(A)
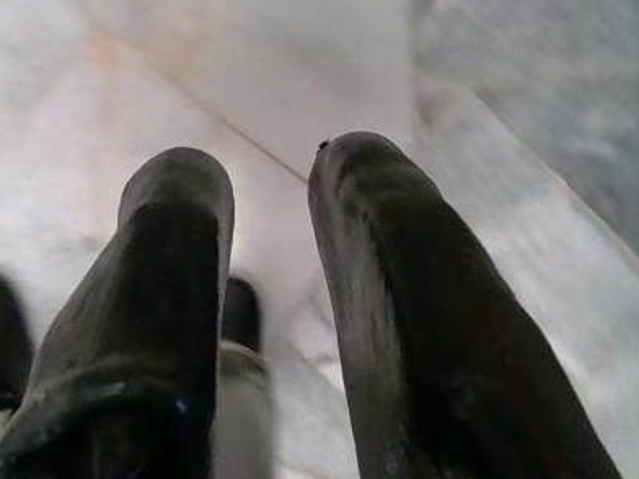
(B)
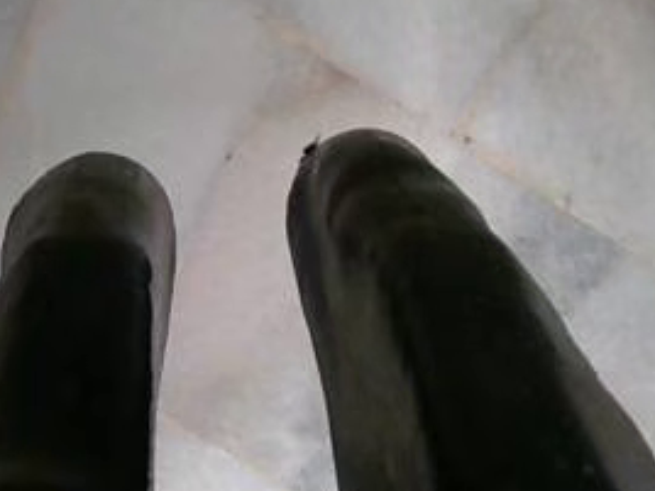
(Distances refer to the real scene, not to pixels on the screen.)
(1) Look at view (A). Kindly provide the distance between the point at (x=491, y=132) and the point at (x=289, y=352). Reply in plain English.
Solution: It's about 0.300 m.
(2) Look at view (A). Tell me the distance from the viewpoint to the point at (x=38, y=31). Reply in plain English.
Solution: That's 0.626 m.
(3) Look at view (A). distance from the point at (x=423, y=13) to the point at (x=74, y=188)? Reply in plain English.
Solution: ~0.388 m
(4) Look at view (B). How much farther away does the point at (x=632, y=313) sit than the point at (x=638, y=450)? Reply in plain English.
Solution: My estimate is 0.588 m.
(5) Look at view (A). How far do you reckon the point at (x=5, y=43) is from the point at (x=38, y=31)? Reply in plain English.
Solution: Somewhere around 0.034 m.
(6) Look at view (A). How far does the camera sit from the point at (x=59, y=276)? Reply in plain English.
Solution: Looks like 0.640 m.
